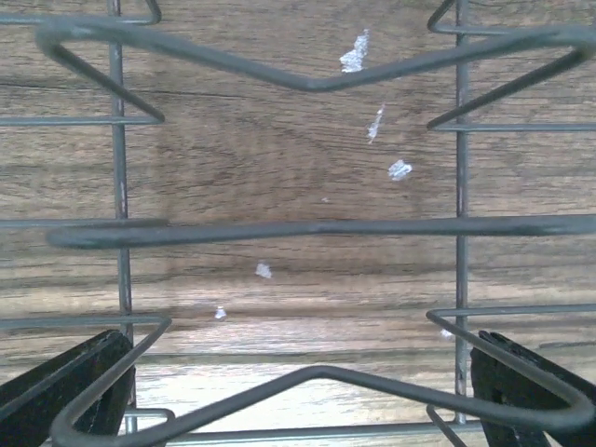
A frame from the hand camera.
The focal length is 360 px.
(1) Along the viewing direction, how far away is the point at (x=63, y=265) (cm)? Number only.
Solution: 13.2
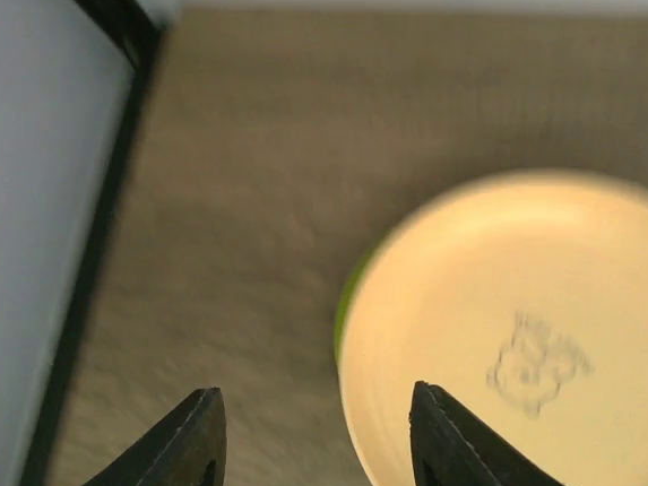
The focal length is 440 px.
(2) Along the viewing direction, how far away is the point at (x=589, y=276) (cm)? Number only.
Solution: 22.9
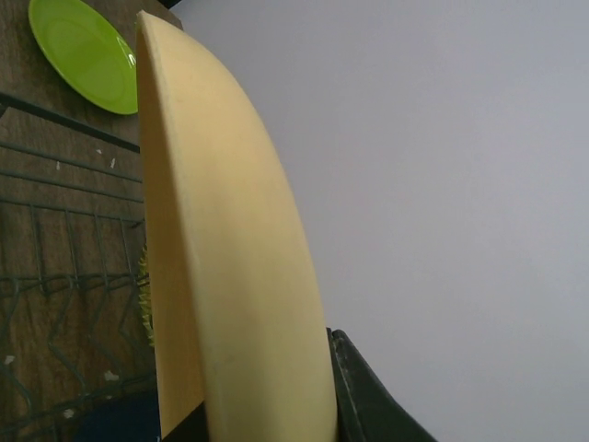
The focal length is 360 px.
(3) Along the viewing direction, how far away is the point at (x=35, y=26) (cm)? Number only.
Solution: 36.9
